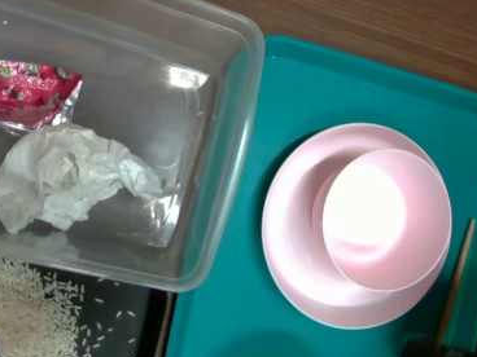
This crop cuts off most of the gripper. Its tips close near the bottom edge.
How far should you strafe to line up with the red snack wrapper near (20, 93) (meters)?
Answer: Left: 0.141 meters.
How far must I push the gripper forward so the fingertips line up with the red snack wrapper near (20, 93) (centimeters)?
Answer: 25.8 centimeters.
